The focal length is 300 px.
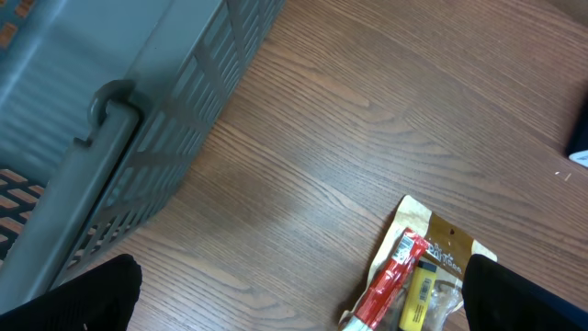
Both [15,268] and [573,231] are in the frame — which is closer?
[15,268]

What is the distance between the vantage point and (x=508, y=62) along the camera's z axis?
41.3 centimetres

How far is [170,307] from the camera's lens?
374 millimetres

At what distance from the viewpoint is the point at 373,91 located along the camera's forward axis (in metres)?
0.397

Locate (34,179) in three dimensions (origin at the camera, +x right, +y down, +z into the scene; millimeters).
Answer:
(-315, 16, 356)

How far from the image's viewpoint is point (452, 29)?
1.337 ft

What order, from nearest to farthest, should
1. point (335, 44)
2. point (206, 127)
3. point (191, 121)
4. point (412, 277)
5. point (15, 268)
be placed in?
point (15, 268), point (191, 121), point (206, 127), point (412, 277), point (335, 44)

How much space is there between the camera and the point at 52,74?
0.363 m

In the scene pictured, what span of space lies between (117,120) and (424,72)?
1.277 feet

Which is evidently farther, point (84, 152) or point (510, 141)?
point (510, 141)

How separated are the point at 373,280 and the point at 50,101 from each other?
1.502 ft

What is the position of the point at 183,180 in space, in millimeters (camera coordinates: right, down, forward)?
(-141, 18, 374)

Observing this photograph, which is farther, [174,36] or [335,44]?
[335,44]

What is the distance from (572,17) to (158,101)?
22.32 inches

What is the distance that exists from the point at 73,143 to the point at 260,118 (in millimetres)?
269

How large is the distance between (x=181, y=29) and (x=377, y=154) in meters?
0.304

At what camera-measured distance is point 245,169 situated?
383mm

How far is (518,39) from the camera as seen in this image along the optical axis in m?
0.414

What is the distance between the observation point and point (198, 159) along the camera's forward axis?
1.242 feet

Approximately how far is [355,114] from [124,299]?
0.350 m

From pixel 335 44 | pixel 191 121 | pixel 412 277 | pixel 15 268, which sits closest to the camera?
pixel 15 268

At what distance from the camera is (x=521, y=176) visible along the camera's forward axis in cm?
41.1

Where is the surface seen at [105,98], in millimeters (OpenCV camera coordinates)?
(-82, -29, 127)
